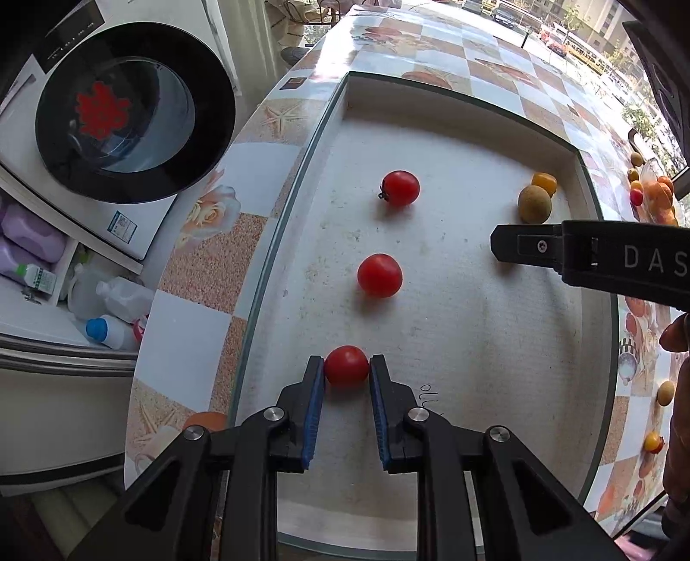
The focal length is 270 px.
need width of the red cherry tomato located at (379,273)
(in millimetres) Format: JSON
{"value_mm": 22}
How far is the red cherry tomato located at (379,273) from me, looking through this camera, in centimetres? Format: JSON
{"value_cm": 12.4}
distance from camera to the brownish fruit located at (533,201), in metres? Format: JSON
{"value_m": 0.132}
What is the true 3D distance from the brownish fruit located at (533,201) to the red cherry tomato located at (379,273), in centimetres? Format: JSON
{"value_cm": 11.5}
